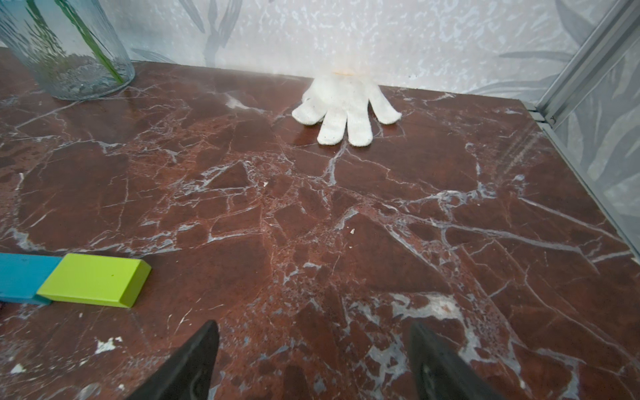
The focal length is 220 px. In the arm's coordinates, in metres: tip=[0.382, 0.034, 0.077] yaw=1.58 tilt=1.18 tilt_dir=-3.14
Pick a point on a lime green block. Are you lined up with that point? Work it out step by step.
Lime green block: at (90, 279)
Going straight down, the gripper lands at: (313, 358)
Gap right in the picture ≈ -0.164 m
Gap up in the picture ≈ 0.042 m
Picture right, in the arm's axes = (cos(yaw), sin(yaw)) = (cos(1.58), sin(1.58)) = (-0.009, 1.000)
Picture up, in the arm's axes = (-sin(yaw), cos(yaw)) = (-1.000, -0.009)
Move = gap right · picture right + gap up · picture up = -0.164 · (-0.009, 1.000) + 0.042 · (-1.000, -0.009) = (-0.041, -0.164) m
Goal = tip + move = (0.382, 0.034) + (-0.041, -0.164) = (0.341, -0.130) m
Length of the move = √((-0.041)² + (-0.164)²) = 0.169 m
Lined up (within 0.02 m)? 0.169 ≥ 0.02, so no
